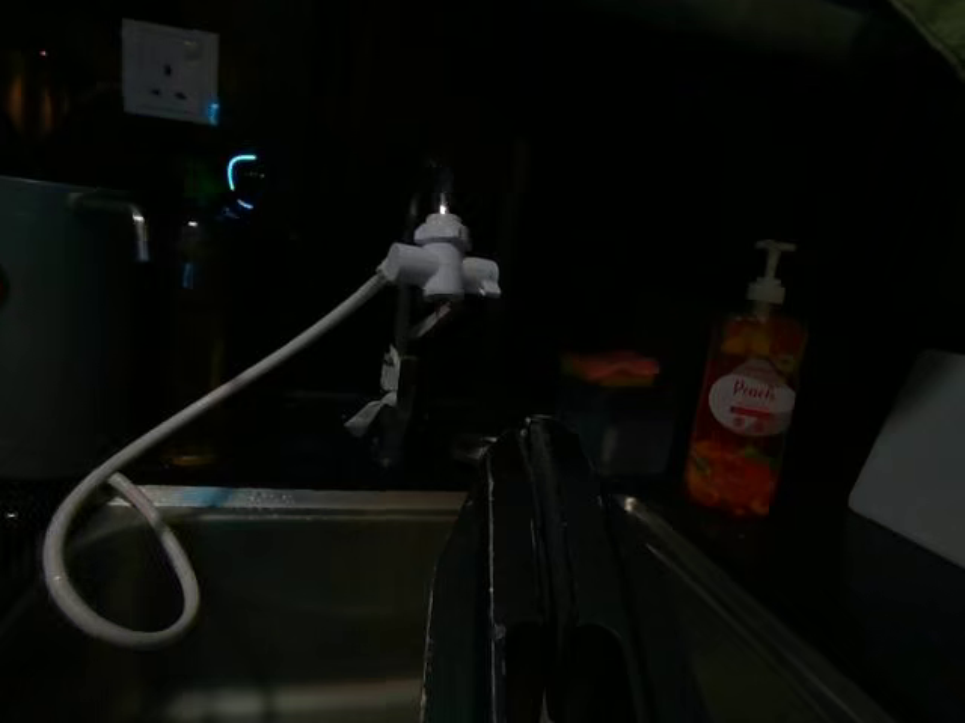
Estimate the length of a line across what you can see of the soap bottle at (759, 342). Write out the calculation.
True span ≈ 26.3 cm
Endpoints: (723, 510), (781, 243)
Span in the image = √((781 − 723)² + (510 − 243)²) = 273 px
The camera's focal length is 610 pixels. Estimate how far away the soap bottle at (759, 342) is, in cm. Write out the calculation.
Depth = focal length × true span / span in the image = 610 × 26.3 / 273 = 58.8 cm
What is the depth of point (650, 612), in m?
0.07
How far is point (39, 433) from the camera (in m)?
0.47
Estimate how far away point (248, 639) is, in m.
0.54
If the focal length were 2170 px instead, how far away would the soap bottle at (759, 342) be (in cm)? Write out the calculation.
Depth = focal length × true span / span in the image = 2170 × 26.3 / 273 = 209.1 cm
